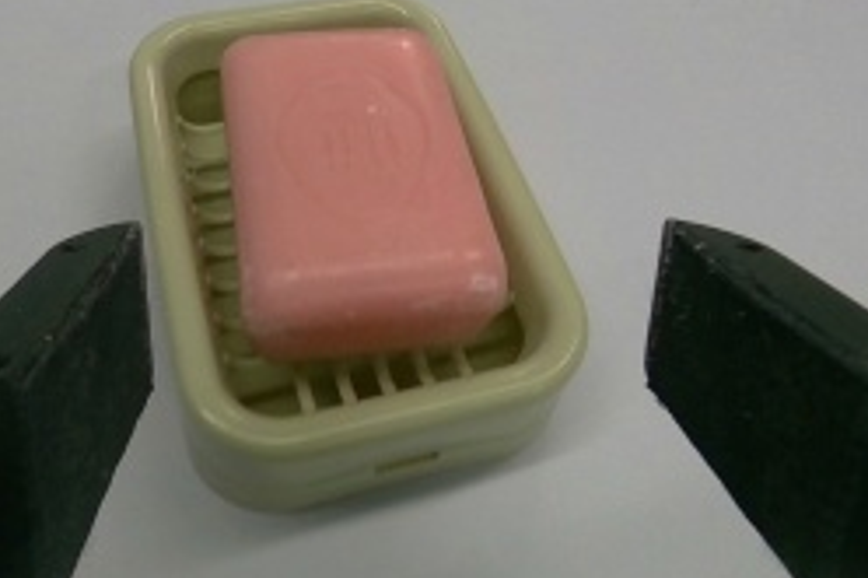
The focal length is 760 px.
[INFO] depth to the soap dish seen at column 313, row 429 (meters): 0.141
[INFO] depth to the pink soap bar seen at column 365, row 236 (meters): 0.150
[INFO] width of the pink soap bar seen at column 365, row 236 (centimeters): 5.1
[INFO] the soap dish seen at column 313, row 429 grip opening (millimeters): 84
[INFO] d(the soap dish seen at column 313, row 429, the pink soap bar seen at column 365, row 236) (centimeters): 3.8
